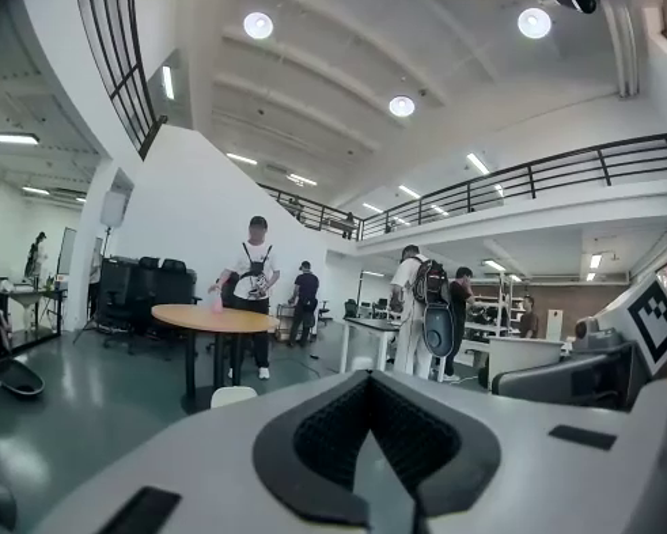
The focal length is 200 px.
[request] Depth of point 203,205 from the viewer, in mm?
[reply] 3374 mm
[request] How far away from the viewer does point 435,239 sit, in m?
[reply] 3.983 m
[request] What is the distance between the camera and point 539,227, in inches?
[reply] 88.0 in
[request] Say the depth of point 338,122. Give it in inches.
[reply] 221.4 in
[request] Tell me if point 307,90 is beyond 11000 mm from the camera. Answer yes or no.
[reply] no
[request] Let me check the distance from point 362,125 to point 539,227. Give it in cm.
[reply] 560.3 cm
